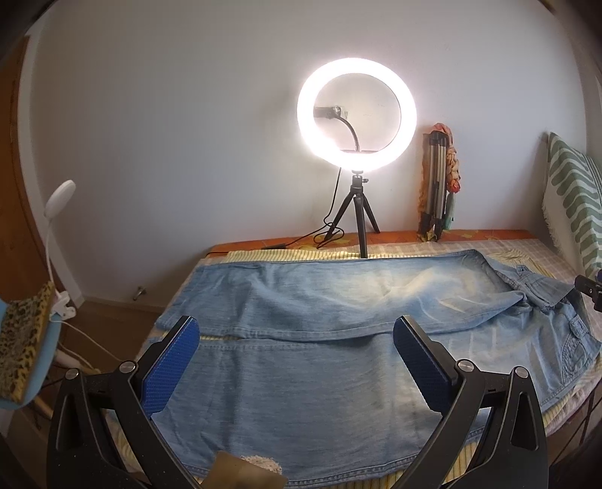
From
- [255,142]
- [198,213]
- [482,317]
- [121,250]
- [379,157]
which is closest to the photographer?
[482,317]

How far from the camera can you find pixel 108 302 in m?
0.932

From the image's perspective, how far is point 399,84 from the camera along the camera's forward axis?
32.3cm

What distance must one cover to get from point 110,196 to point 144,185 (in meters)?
0.191

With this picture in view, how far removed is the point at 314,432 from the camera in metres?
0.195

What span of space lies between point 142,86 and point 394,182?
2.513ft

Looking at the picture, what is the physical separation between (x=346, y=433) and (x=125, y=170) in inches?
33.51

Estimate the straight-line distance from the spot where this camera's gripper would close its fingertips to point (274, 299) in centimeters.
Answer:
27.8

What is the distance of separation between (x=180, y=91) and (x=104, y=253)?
761 millimetres

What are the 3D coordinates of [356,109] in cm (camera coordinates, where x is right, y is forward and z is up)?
(13.6, 45.1, 32.3)

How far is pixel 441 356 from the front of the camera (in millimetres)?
68

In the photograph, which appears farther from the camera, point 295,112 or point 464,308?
point 295,112

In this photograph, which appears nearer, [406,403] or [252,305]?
[406,403]

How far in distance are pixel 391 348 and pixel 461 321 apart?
0.135m

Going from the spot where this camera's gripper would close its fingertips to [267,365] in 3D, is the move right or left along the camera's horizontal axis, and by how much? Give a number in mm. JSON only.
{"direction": "left", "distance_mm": 41}

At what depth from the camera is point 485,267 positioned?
39.1 centimetres

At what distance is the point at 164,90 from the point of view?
1.450 ft

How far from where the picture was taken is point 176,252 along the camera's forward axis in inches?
27.94

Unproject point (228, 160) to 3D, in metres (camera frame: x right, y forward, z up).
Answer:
(-0.176, 0.547, 0.230)

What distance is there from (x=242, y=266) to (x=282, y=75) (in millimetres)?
465

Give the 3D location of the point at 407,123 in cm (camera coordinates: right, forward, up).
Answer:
(21.9, 37.4, 25.1)

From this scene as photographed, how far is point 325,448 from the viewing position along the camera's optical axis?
0.176 meters

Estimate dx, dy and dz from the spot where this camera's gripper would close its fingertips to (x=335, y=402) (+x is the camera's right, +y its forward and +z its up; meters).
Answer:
(0.044, 0.097, -0.146)

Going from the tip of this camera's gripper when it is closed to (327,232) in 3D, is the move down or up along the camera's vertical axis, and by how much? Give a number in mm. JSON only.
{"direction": "up", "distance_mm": 80}

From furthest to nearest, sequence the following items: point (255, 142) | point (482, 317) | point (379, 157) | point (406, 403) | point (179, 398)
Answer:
point (255, 142), point (379, 157), point (482, 317), point (179, 398), point (406, 403)

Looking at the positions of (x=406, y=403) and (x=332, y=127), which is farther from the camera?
(x=332, y=127)

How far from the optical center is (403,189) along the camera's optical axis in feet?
1.777
